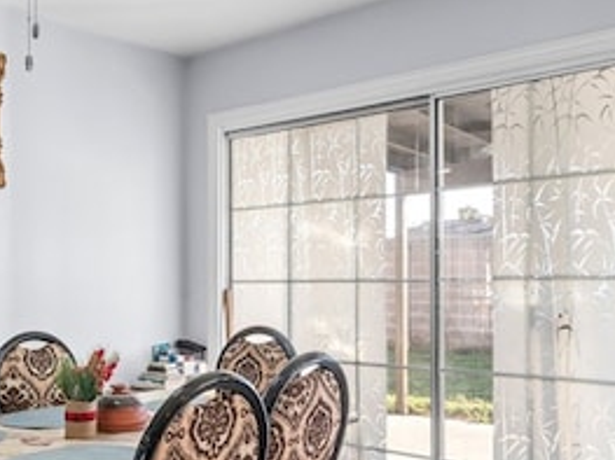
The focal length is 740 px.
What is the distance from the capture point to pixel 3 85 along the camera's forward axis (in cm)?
318

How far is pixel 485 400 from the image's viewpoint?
10.5 ft

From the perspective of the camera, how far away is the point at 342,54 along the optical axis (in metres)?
3.60

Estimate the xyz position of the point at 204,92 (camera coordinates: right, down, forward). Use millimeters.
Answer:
(-587, -760, 4118)

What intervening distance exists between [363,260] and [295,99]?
2.83 feet

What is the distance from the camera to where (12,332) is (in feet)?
10.3

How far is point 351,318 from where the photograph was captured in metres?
3.62

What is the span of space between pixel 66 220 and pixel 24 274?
1.18 feet

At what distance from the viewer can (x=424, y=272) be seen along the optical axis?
3393 millimetres

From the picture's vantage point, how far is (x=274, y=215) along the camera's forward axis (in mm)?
3908

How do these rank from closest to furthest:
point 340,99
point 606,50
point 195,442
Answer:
point 195,442, point 606,50, point 340,99

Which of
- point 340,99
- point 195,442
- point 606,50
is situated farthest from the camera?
point 340,99

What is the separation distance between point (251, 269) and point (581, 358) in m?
1.67

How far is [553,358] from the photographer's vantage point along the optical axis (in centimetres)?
306

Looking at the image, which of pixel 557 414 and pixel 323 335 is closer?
pixel 557 414

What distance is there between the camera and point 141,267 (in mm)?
3840

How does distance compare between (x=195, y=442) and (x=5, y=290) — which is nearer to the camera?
(x=195, y=442)

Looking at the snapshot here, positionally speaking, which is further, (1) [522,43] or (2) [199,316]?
(2) [199,316]

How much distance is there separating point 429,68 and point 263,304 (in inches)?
56.0

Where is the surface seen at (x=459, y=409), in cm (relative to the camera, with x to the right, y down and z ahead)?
(62, 77, 325)

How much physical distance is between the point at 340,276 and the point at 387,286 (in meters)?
0.26

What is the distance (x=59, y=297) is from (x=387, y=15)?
1.98m

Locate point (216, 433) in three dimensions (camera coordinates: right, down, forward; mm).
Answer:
(-198, 438, 1545)
